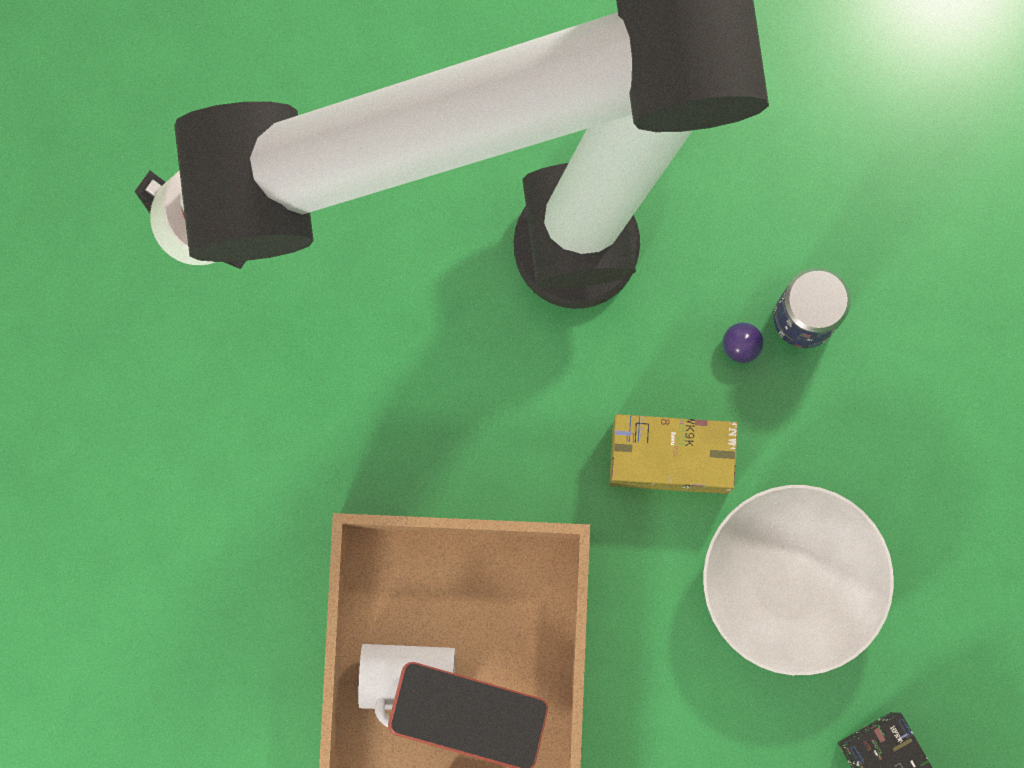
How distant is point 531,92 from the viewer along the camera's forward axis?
1.84m

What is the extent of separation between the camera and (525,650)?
2.55 metres

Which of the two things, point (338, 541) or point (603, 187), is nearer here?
point (603, 187)

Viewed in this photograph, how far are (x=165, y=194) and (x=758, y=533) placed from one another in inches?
30.46

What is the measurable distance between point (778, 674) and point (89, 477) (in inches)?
29.28

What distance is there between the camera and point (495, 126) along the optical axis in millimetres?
1864

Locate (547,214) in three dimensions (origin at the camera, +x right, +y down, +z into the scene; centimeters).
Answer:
(3.5, -16.6, 242.2)

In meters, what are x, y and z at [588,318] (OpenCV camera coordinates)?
(0.080, -0.069, 2.594)

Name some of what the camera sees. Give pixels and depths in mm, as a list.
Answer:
- ball (742, 342): 2548 mm
- box (673, 454): 2505 mm

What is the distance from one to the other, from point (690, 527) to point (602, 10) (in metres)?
0.56

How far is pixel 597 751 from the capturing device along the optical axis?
2538mm

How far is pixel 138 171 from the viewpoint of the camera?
8.582 feet

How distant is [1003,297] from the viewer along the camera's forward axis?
259.6 cm

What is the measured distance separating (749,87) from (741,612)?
0.89 metres

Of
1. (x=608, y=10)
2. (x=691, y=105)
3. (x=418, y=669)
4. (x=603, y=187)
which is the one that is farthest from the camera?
(x=608, y=10)

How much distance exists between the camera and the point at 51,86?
103.45 inches

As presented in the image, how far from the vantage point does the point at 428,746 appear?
253.6 centimetres

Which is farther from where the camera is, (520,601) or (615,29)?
(520,601)
